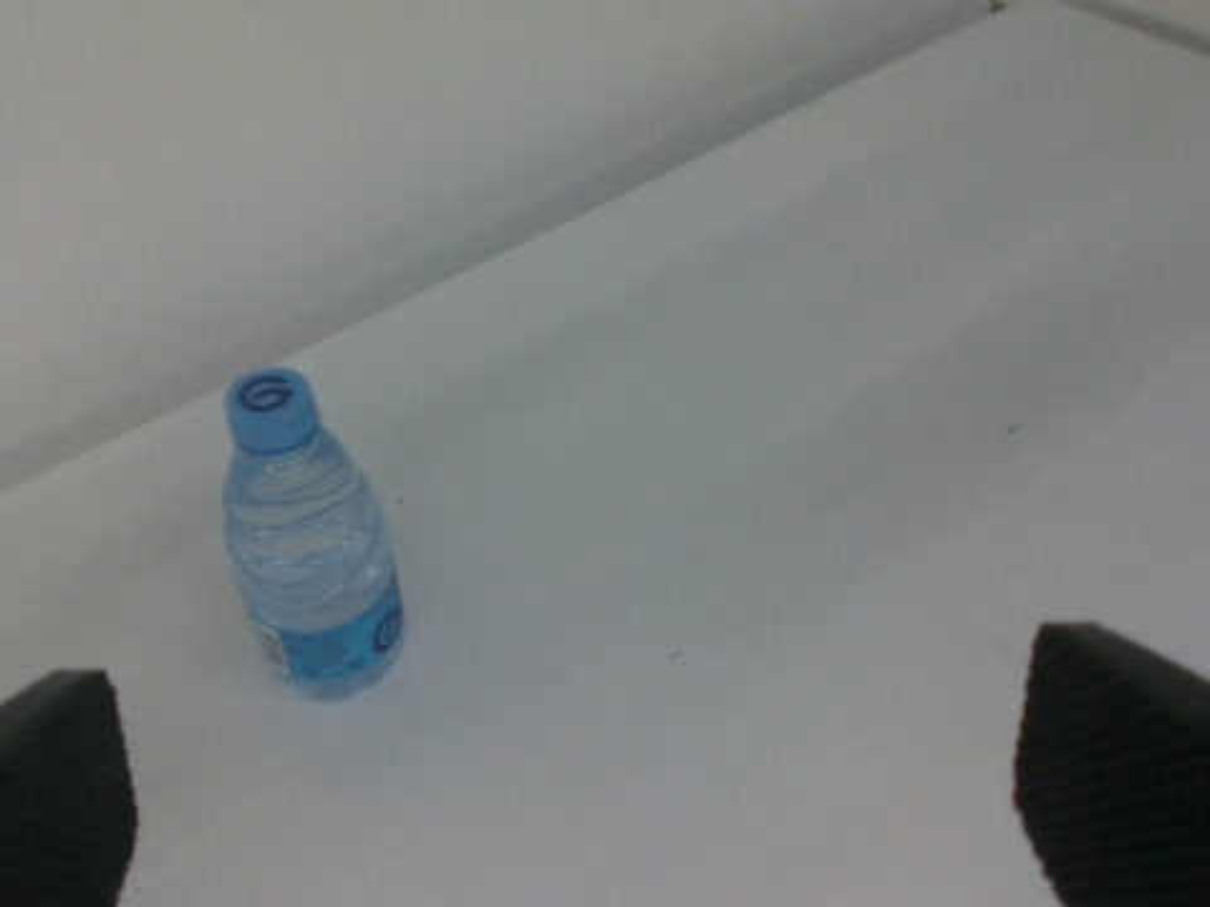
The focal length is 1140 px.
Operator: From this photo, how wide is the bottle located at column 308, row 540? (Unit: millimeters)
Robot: 59 millimeters, roughly.
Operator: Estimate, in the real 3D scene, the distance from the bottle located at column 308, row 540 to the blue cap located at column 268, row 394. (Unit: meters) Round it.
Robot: Somewhere around 0.06 meters.
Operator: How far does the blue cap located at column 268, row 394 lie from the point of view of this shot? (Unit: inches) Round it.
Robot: About 16 inches from the camera.
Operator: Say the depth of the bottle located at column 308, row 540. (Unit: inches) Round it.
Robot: 17 inches.
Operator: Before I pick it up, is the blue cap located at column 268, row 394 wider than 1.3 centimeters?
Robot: Yep.
